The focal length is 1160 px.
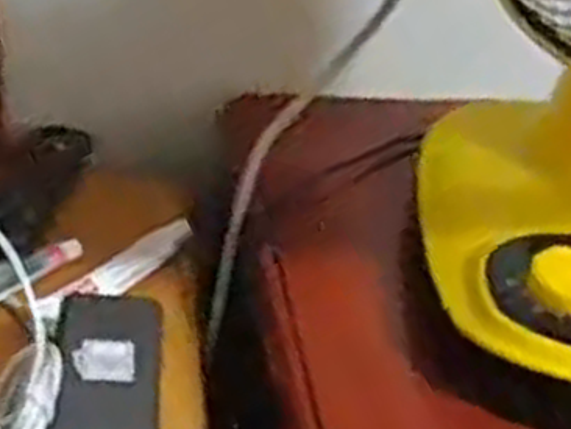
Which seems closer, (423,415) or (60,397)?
(60,397)

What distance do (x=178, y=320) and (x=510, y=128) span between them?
22.2 cm

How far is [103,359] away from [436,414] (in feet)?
0.599

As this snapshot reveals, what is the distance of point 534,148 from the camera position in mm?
689

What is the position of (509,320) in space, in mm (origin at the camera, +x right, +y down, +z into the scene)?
(105, 50, 566)

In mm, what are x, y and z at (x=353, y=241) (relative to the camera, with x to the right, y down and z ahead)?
(40, 16, 697)

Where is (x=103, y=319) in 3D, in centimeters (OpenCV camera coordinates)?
(-9.5, 5.5, 60.1)

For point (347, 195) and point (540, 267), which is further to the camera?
point (347, 195)

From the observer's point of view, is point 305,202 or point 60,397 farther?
point 305,202

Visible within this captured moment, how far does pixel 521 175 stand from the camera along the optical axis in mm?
695

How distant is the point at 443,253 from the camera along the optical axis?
616mm

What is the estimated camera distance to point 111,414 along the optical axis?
0.548 metres

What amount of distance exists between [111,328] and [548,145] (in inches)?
10.78

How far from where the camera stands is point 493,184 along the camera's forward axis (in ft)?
2.285

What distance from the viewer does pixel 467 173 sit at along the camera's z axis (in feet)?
2.280

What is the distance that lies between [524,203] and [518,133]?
42 millimetres

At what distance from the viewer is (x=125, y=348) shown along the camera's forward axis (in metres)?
0.582

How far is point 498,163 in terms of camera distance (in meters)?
0.693

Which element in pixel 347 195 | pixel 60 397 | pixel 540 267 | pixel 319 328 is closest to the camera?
pixel 60 397

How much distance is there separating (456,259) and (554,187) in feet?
0.381

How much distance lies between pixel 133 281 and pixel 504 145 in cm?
22.9

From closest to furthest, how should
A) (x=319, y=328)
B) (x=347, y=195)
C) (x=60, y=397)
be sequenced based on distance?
(x=60, y=397) → (x=319, y=328) → (x=347, y=195)

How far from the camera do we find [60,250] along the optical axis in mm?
694
